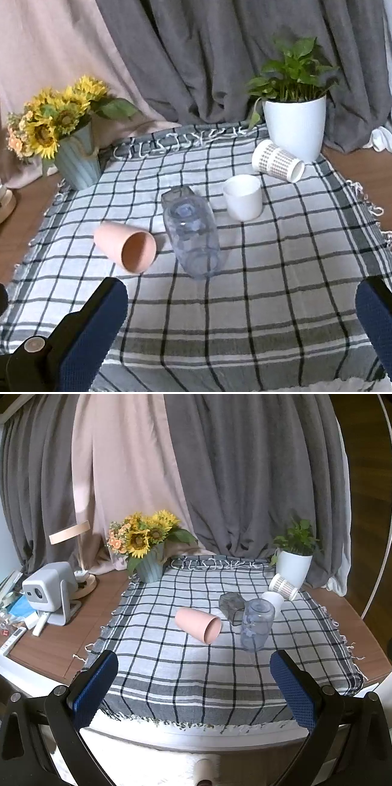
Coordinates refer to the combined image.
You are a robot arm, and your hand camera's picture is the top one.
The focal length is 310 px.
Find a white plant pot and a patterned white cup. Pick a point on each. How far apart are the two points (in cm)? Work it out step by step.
White plant pot: pixel (294, 130), depth ≈ 62.9 cm
Patterned white cup: pixel (277, 160), depth ≈ 62.1 cm
Difference in the image plane ≈ 7.6 cm
Depth difference = 62.9 - 62.1 = 0.8 cm
Total distance = √(difference in the image plane² + depth difference²) = √(7.6² + 0.8²) = 7.6 cm
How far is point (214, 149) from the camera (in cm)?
80.8
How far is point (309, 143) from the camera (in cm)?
65.4
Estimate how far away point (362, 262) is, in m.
0.439
